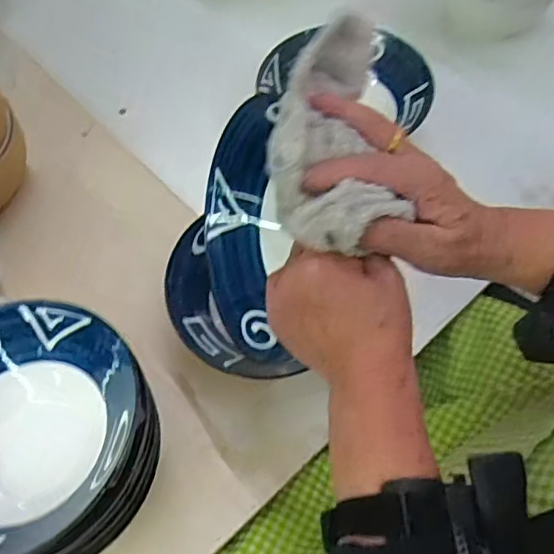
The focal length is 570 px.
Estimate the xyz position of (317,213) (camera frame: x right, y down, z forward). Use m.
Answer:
(0.022, -0.033, 0.300)

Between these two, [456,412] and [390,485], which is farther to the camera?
[456,412]

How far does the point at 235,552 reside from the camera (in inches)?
18.90

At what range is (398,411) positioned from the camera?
29.8 centimetres

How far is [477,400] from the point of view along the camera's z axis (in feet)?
1.682

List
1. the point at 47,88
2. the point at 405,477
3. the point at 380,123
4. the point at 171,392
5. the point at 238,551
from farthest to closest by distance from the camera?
the point at 47,88 → the point at 171,392 → the point at 238,551 → the point at 380,123 → the point at 405,477

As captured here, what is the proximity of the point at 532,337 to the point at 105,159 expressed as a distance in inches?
20.44

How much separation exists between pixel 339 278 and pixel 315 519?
29.3cm

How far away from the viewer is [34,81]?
0.768 metres

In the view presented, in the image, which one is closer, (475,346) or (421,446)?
(421,446)

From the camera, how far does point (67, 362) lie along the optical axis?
17.95 inches

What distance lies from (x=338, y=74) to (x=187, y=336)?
259 millimetres

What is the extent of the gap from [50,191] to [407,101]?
416 mm

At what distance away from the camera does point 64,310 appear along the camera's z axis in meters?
0.443

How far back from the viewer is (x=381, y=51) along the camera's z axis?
0.654 metres

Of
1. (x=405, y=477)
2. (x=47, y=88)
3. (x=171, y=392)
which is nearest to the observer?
(x=405, y=477)

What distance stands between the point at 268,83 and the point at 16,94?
350 millimetres

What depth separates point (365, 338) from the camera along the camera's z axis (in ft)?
1.005

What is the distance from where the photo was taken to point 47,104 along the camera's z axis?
2.428 feet

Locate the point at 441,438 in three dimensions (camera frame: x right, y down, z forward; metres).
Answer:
(0.151, 0.148, 0.510)

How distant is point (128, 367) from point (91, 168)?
32.6 cm

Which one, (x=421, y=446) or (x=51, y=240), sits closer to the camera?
(x=421, y=446)

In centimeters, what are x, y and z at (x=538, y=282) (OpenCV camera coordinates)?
(16.5, 0.4, 35.4)
